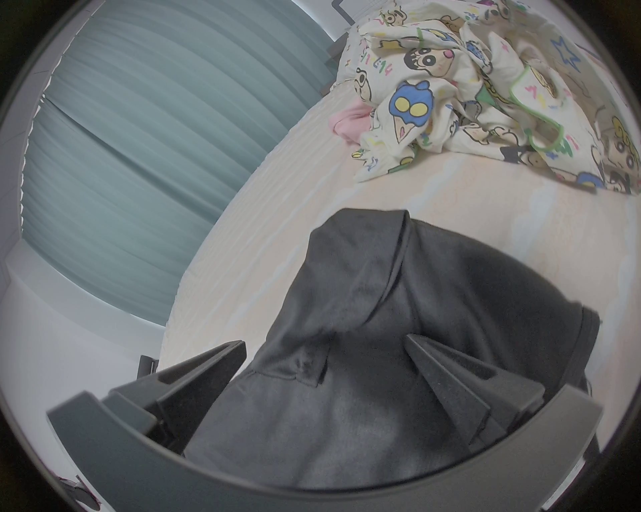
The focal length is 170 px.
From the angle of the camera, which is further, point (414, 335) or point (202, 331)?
point (202, 331)

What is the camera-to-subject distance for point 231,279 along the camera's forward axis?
11.98 inches

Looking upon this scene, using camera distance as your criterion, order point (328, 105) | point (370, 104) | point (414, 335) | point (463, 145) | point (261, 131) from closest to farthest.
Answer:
point (414, 335)
point (463, 145)
point (370, 104)
point (328, 105)
point (261, 131)

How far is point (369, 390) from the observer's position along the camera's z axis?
75mm

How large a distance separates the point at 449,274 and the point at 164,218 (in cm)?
164.7

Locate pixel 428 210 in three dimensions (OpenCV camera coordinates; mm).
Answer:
(78, -33, 110)

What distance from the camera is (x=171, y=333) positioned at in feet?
1.985

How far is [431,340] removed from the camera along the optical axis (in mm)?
70

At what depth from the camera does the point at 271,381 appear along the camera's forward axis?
4.81 inches

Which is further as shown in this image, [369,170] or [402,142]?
[369,170]

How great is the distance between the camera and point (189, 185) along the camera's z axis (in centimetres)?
101.9

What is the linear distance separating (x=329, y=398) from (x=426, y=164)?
0.195m

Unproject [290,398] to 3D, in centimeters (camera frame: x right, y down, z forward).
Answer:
(-2.2, 10.5, 10.4)

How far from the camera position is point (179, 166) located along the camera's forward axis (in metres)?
0.919

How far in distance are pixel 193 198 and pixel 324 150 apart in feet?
4.140

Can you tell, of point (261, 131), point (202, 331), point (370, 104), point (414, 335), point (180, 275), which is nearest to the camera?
point (414, 335)

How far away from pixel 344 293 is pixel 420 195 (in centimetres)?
9.6

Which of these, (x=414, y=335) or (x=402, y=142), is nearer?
(x=414, y=335)

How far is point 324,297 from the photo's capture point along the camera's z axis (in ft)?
0.387

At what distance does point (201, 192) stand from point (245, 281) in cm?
123.8

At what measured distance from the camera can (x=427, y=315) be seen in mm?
79

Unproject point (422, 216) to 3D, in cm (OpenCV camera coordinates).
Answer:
(7.4, -2.9, 11.2)

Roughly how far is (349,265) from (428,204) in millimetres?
74
